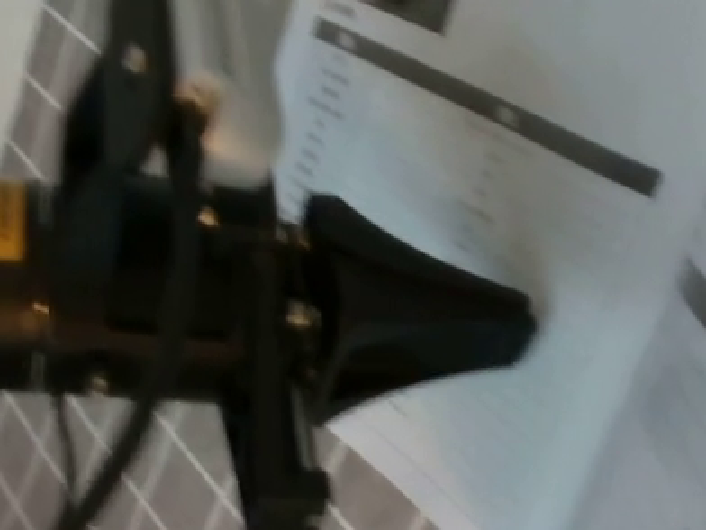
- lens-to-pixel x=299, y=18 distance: 44.3 centimetres
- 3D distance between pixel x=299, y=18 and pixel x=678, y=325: 21.2 centimetres
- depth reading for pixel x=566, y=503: 32.5 centimetres
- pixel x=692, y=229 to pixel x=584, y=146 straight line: 4.4 centimetres
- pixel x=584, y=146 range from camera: 32.9 centimetres
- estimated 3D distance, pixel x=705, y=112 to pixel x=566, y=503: 11.9 centimetres
